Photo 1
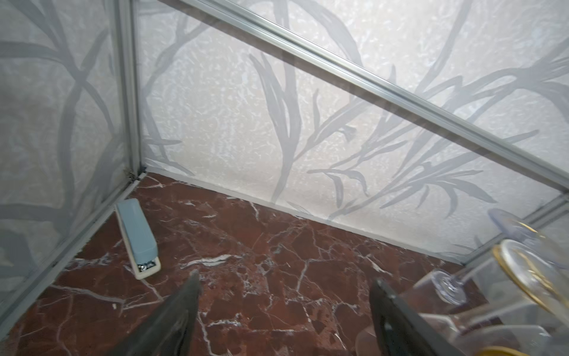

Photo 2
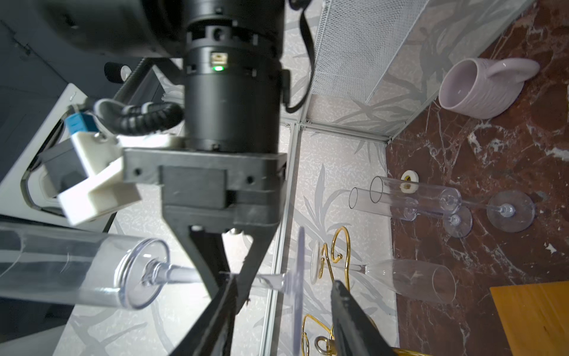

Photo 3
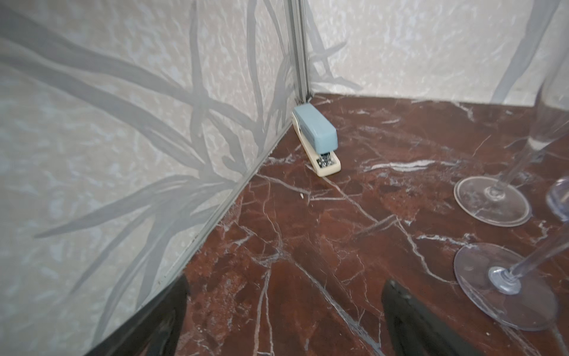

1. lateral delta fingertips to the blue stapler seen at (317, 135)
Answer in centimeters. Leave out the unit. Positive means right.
+5.1
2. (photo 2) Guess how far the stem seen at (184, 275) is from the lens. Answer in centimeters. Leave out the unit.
14.1
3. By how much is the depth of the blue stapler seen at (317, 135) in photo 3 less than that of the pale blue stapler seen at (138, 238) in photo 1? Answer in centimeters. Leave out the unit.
5.7
